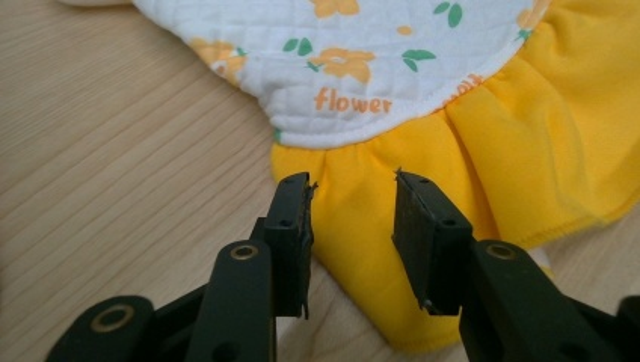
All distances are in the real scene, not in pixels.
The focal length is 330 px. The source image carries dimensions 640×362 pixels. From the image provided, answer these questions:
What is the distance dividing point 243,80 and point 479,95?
0.315 feet

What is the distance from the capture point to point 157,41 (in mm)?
166

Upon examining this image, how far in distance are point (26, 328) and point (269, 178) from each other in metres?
0.096

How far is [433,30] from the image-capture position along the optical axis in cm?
14.6

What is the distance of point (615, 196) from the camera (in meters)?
0.116

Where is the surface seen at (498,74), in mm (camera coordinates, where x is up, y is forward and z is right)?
(45, 138, 76)

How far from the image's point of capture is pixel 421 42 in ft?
0.472

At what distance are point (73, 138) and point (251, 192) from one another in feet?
0.283

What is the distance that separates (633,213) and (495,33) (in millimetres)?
89

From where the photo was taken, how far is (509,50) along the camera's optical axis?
14.2cm

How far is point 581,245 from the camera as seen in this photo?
0.377ft

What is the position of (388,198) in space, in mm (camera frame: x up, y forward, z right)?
(-6, 114, 24)

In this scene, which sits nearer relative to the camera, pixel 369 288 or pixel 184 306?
pixel 184 306

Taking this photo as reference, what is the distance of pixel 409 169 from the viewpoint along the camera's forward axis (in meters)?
0.122

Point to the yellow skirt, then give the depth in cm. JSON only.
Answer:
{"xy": [467, 142], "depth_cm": 12.0}

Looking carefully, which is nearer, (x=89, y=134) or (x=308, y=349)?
(x=308, y=349)

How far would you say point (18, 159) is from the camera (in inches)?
5.47

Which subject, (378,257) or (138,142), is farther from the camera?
(138,142)
